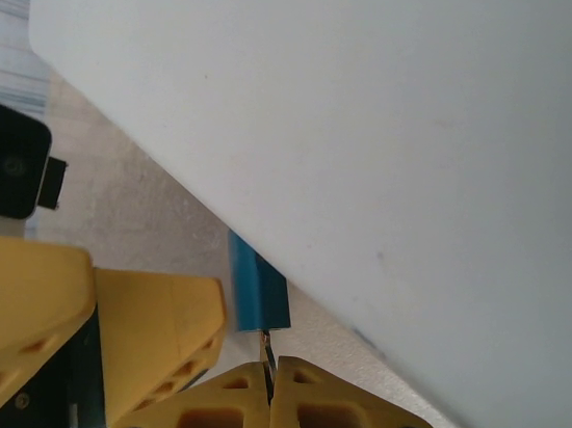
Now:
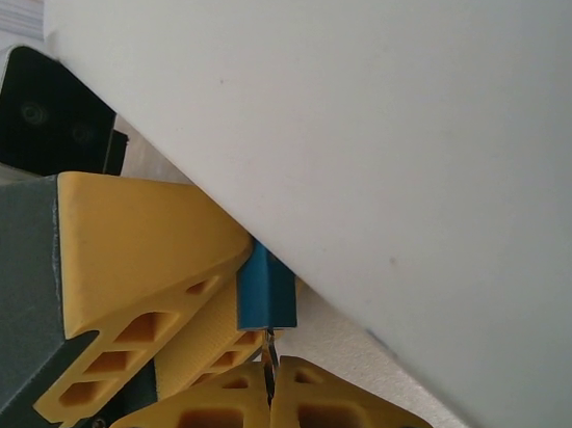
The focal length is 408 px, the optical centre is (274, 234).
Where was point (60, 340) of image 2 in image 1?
moved
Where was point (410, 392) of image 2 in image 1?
[393, 382]
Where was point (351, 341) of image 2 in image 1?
[336, 330]
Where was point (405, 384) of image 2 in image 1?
[388, 374]
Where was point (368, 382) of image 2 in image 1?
[352, 372]
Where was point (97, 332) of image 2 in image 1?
moved
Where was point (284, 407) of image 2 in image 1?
on the gripper
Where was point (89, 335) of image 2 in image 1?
moved
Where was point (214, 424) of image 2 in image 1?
on the gripper
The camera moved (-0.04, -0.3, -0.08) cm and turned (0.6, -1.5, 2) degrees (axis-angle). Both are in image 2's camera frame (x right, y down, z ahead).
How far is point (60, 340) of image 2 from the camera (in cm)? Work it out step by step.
Same point in image 1: it moved, so can't triangulate
Depth by eye ≈ 7.4 cm
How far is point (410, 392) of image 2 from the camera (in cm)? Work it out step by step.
Same point in image 1: (393, 382)
Lens distortion: small
Without the rotation = (393, 382) rotated by (-0.6, 1.5, -2) degrees = (410, 384)
Parallax in y = 384 − 392 = -8 px, too small to triangulate
Depth by eye ≈ 12.6 cm
